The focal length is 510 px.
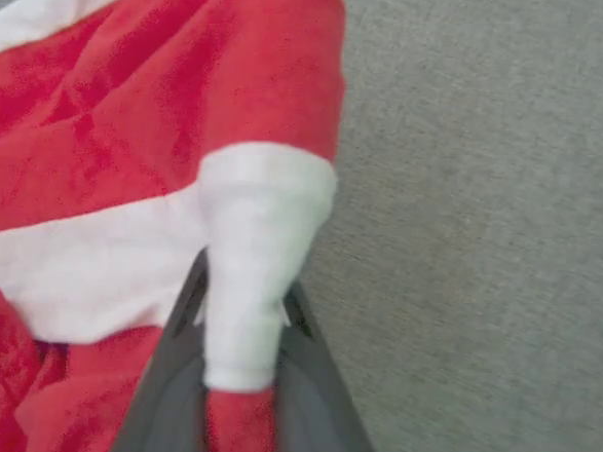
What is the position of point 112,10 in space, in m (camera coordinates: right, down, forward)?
(-0.042, -0.047, 0.105)

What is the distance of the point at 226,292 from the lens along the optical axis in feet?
0.238

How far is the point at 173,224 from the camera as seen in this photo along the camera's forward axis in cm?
10.4

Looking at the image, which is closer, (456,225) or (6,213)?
(6,213)

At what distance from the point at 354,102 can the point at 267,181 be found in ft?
0.411

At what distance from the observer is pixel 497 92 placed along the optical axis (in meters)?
0.192

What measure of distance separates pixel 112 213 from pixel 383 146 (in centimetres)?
10.8

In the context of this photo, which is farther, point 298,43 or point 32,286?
point 32,286

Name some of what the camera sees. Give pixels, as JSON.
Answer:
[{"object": "white band", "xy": [50, 278]}]

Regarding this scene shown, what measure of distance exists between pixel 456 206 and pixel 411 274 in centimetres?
2.9

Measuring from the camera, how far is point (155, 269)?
4.12 inches

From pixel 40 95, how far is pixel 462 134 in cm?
14.0

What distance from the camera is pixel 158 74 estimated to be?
0.310 ft

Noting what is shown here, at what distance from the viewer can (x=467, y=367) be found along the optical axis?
0.170 m

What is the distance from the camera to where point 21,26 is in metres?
0.117

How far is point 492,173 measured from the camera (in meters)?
0.184

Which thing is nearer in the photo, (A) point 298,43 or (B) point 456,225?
(A) point 298,43

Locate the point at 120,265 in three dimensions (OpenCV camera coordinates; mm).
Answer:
(-39, 9, 106)
